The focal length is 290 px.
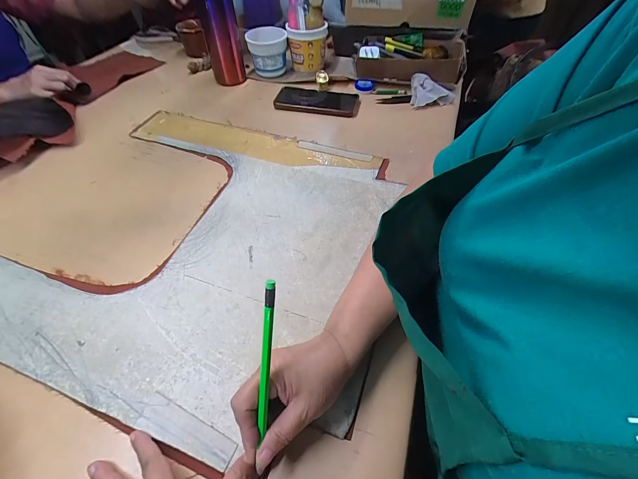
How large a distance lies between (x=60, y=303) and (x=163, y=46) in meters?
0.817

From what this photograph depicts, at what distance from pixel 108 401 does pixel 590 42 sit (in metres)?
0.466

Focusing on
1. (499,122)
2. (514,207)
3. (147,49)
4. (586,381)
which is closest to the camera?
(586,381)

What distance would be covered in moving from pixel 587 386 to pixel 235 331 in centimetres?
28.7

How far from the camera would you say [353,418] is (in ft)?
0.884

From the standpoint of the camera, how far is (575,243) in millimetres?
155

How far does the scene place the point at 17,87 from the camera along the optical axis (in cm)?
56.8

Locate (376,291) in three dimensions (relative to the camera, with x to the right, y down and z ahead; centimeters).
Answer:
(5.2, 4.7, 26.5)

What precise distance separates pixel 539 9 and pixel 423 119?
1.339m

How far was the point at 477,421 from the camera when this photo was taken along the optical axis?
0.520ft

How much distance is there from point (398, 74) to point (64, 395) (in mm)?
750

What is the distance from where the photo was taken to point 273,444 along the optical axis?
22.8cm

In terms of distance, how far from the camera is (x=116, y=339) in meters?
0.315

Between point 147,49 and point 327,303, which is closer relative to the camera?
point 327,303

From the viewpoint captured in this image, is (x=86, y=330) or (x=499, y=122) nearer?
(x=499, y=122)

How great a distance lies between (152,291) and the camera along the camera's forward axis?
0.349m

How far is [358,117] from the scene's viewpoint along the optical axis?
0.577m

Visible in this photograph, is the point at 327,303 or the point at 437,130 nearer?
the point at 327,303

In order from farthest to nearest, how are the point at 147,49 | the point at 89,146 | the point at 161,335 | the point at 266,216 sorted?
the point at 147,49 > the point at 89,146 > the point at 266,216 > the point at 161,335

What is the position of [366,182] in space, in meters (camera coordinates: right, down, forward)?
(0.074, -0.090, 0.464)

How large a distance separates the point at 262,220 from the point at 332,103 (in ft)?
1.526

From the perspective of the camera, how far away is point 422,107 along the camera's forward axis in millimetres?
589

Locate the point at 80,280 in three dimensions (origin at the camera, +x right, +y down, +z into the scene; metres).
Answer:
(-0.290, 0.050, 0.358)
